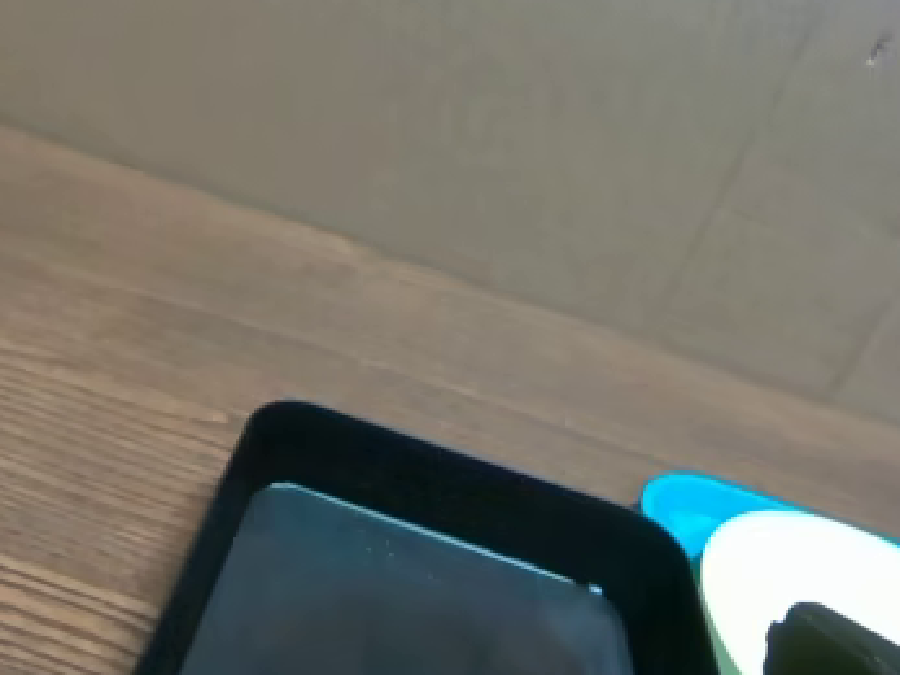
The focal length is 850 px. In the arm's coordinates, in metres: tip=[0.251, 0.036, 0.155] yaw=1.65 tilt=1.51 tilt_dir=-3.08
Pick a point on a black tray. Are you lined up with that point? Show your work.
Black tray: at (315, 447)
Spot straight below the gripper: below the picture
Gap right in the picture ≈ 0.024 m
Gap up in the picture ≈ 0.224 m
Picture right, in the arm's axes = (cos(yaw), sin(yaw)) = (cos(1.65), sin(1.65)) = (-0.079, 0.997)
Picture up, in the arm's axes = (-sin(yaw), cos(yaw)) = (-0.997, -0.079)
Move = gap right × picture right + gap up × picture up = 0.024 × (-0.079, 0.997) + 0.224 × (-0.997, -0.079) = (-0.225, 0.006) m
New position = tip + move = (0.251, 0.036) + (-0.225, 0.006) = (0.026, 0.042) m
Length of the move = √((-0.225)² + 0.006²) = 0.225 m
Lined up (within 0.02 m)? 0.225 ≥ 0.02, so no
